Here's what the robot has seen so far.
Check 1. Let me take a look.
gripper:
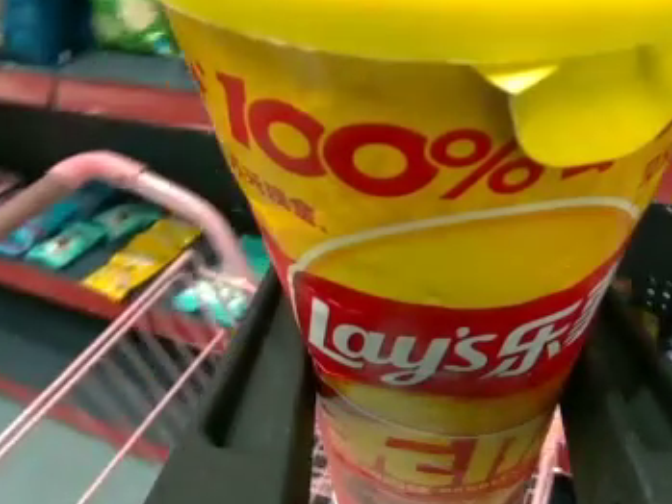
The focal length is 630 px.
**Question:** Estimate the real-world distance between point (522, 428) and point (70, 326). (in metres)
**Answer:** Around 1.95 m, point to point.

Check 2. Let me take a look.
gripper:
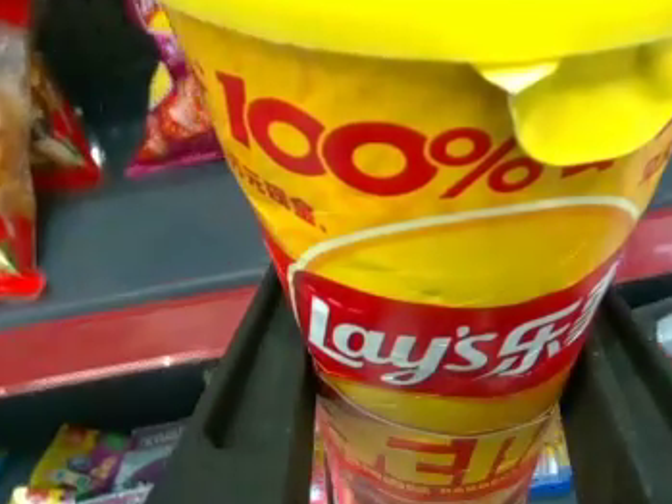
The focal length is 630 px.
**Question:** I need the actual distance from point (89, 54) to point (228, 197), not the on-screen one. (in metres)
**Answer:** About 0.23 m apart.

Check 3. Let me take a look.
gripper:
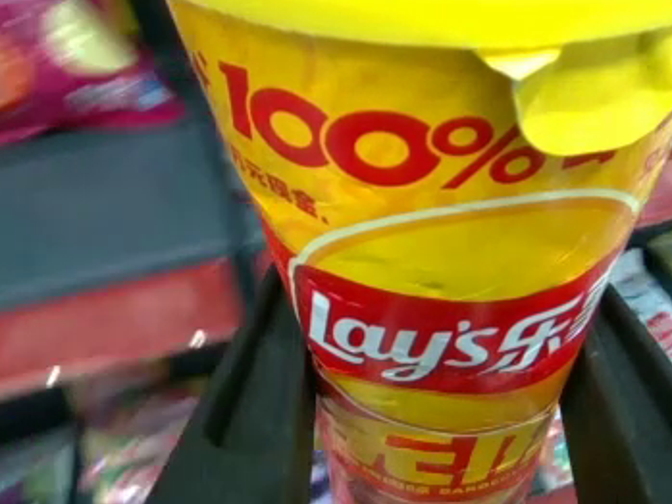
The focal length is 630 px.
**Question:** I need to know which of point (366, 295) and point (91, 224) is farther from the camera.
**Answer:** Point (91, 224), I'd say.

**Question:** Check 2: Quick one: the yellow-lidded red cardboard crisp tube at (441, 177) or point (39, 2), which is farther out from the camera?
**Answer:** Point (39, 2) is farther.

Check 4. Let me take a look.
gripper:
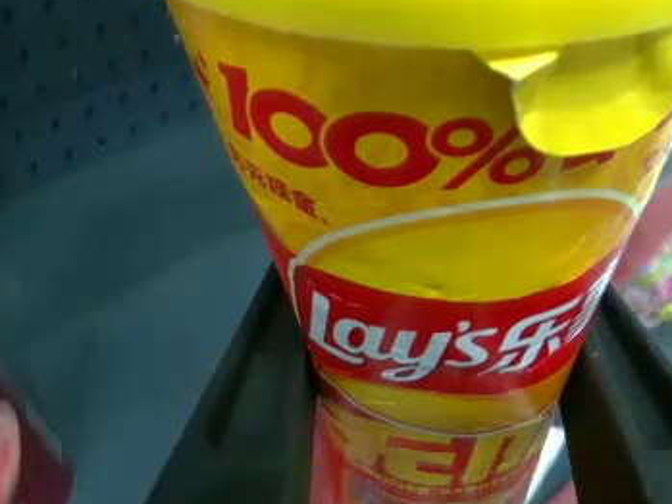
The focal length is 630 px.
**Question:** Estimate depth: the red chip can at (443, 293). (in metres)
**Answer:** 0.07 m from the camera.

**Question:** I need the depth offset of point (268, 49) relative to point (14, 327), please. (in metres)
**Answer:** I'd say -0.29 m.

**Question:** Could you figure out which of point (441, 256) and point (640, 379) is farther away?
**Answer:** Point (640, 379) is farther.

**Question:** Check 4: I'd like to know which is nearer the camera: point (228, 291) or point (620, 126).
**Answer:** That's point (620, 126).

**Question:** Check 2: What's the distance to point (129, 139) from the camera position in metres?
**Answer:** I'd estimate 0.57 m.

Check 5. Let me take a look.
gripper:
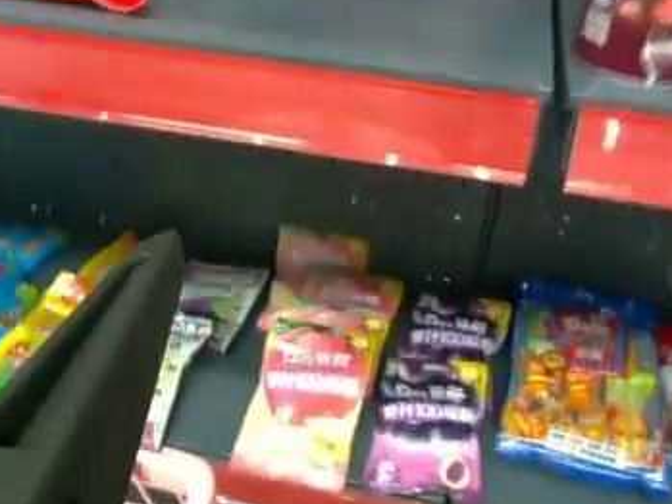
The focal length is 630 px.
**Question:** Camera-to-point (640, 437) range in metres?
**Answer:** Maybe 0.57 m.

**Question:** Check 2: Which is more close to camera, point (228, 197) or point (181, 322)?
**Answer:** Point (181, 322) is nearer the lens.

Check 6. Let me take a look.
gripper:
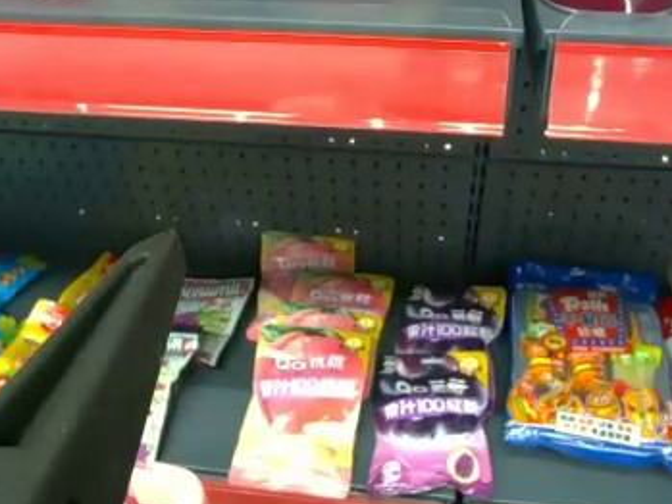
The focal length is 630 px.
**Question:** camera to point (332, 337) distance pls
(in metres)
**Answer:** Looks like 0.63 m.

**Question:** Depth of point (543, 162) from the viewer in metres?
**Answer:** Looks like 0.63 m.

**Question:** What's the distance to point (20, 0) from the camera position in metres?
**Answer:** It's 0.32 m away.

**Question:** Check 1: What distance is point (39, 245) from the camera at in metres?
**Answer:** Close to 1.29 m.

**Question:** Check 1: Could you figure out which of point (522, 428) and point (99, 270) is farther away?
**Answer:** Point (99, 270).

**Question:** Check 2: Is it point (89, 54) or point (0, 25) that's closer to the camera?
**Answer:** The nearer one is point (0, 25).

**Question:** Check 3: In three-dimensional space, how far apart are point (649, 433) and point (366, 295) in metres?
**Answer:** The distance is about 0.04 m.

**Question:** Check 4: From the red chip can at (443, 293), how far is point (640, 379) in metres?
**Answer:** About 0.04 m, straight-line.

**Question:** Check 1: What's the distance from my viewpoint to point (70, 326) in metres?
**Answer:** About 1.87 m from the camera.

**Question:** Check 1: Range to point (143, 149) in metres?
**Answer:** The depth is 1.33 m.

